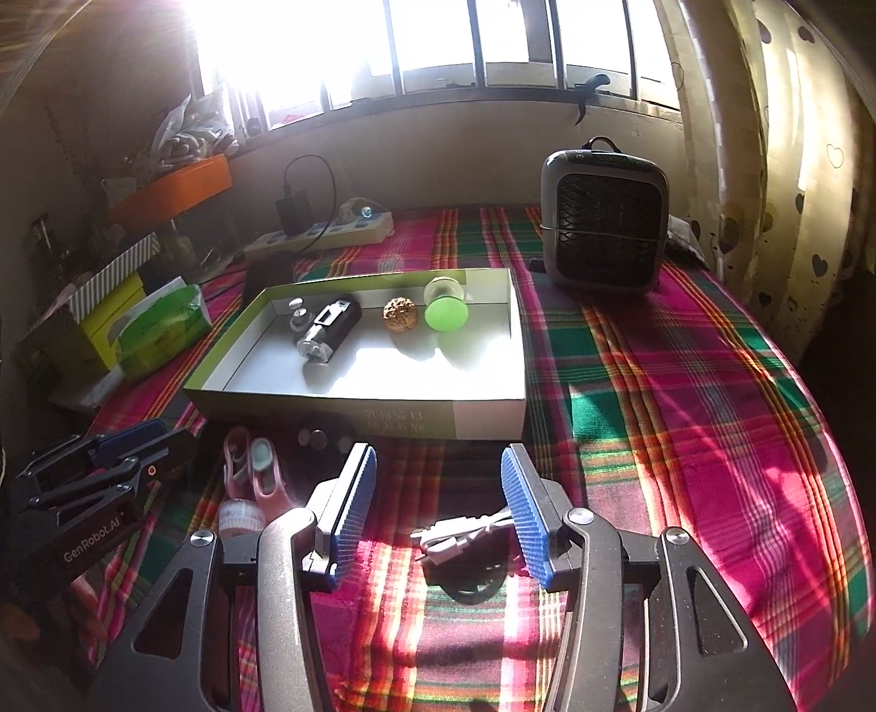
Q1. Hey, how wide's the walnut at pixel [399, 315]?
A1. Best guess: 28 millimeters.

